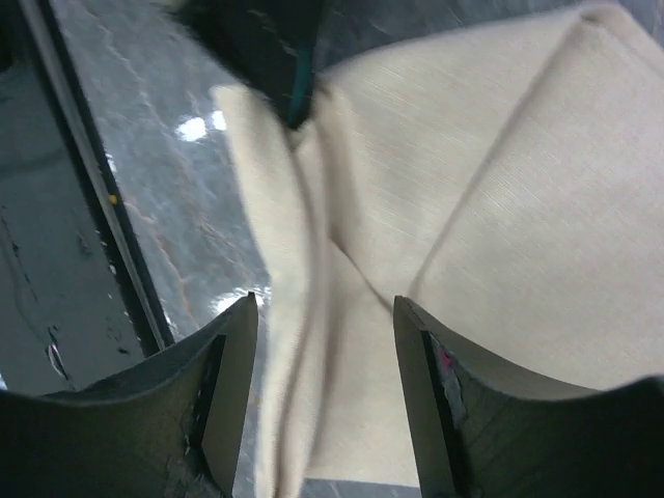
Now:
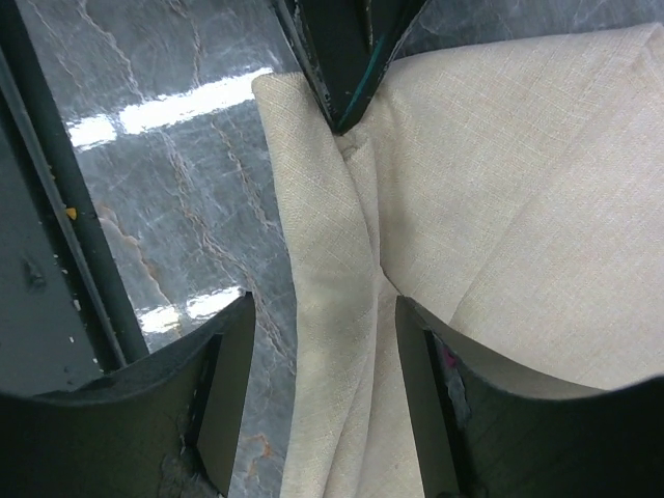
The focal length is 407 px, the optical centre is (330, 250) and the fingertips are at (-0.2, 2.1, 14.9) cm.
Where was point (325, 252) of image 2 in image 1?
[273, 232]
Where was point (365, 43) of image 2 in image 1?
[284, 53]
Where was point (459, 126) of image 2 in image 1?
[400, 117]
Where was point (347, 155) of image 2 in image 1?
[295, 148]
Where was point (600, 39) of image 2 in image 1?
[526, 26]
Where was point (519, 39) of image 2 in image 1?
[453, 32]
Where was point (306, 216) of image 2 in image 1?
[255, 200]
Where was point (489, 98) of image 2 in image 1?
[426, 89]
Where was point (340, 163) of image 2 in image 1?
[286, 155]
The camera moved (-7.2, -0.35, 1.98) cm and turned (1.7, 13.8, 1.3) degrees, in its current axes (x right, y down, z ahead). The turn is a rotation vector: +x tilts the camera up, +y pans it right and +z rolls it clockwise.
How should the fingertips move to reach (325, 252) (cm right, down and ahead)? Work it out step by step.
Same point in image 1: (273, 232)
Lens distortion: small
Without the rotation = (273, 232) rotated by (-1.7, -13.8, -1.3) degrees = (167, 246)
Shift in x = 167 − 325 = -158 px
Pixels from centre = 167 − 330 = -163 px
Depth = (focal length × move right − pixels from centre × move ahead) ÷ shift = (407 × (-7.2) − (-163) × 1.98) ÷ (-158) = (-2930.4 − (-322.74)) ÷ (-158) = -2607.66 ÷ (-158) = 16.5 cm
Right of the camera = (x − centre x) × depth ÷ focal length = (325 − 330) × 16.5 ÷ 407 = -0.2 cm
Down from the camera = (y − centre y) × depth ÷ focal length = (252 − 250) × 16.5 ÷ 407 = 0.1 cm
Offset = (right, down, depth) − fingertips = (-0.2, 0.1, 16.5) − (-0.2, 2.1, 14.9) = (0.0, -2.0, 1.6) cm
Between the fingers? no
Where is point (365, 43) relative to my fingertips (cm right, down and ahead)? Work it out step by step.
Same point in image 1: (284, 53)
Lens distortion: small
Without the rotation = (284, 53) rotated by (-1.7, -13.8, -1.3) degrees = (177, 59)
Shift in x = 177 − 365 = -188 px
Pixels from centre = 177 − 330 = -153 px
Depth = (focal length × move right − pixels from centre × move ahead) ÷ shift = (407 × (-7.2) − (-153) × 1.98) ÷ (-188) = (-2930.4 − (-302.94)) ÷ (-188) = -2627.46 ÷ (-188) = 14.0 cm
Right of the camera = (x − centre x) × depth ÷ focal length = (365 − 330) × 14.0 ÷ 407 = 1.2 cm
Down from the camera = (y − centre y) × depth ÷ focal length = (43 − 250) × 14.0 ÷ 407 = -7.1 cm
Offset = (right, down, depth) − fingertips = (1.2, -7.1, 14.0) − (-0.2, 2.1, 14.9) = (1.4, -9.2, -0.9) cm
Between the fingers? no
